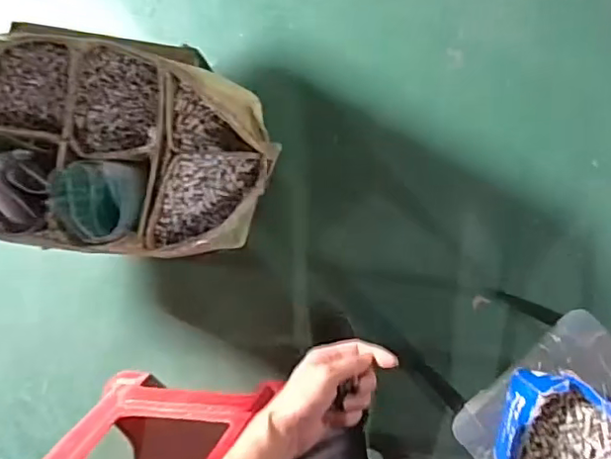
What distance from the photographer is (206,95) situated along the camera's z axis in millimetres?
837

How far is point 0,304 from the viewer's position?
1273mm

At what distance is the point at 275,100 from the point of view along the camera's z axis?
4.161 ft

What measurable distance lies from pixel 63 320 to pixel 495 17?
1.131 metres

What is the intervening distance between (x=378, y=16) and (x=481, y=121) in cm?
33.5

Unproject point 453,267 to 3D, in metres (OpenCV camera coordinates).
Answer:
(0.337, 0.084, 1.249)

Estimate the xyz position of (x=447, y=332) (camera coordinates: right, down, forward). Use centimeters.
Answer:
(32.2, 22.9, 125.2)

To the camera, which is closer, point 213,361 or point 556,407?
point 556,407

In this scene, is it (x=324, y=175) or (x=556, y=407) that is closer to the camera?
(x=556, y=407)

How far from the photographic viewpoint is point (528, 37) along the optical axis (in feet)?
3.917

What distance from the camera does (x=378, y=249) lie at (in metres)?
1.277

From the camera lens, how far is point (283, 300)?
4.182 ft

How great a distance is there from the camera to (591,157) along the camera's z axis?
120.0 centimetres

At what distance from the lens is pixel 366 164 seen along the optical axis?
1.254m

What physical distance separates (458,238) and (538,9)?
1.803 feet

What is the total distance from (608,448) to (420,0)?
37.18 inches

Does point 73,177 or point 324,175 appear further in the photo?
point 324,175

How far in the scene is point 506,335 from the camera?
1.202 meters

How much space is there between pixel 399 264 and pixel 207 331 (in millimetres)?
439

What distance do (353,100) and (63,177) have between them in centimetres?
65.3

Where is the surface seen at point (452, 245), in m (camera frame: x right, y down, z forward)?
(0.335, 0.035, 1.245)
